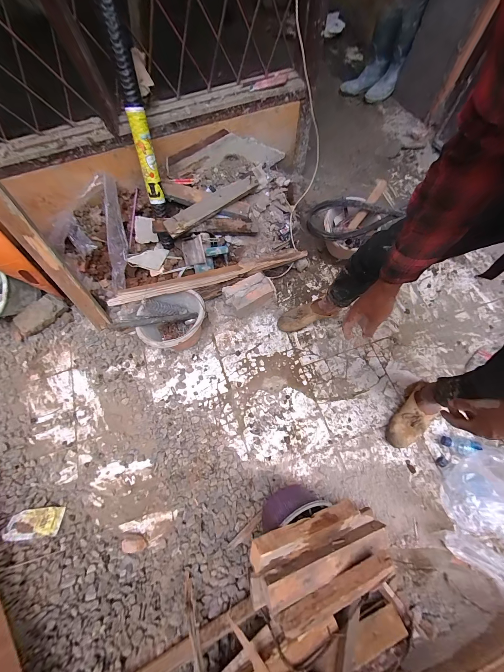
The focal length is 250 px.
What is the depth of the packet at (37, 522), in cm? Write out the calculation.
Edges: (4, 528), (62, 520)
True span ≈ 19.1 cm
Span in pixels = √((62 - 4)² + (528 - 520)²) = 59 px
Distance = focal length · true span / span in pixels = 250 · 19.1 / 59 = 80.9 cm
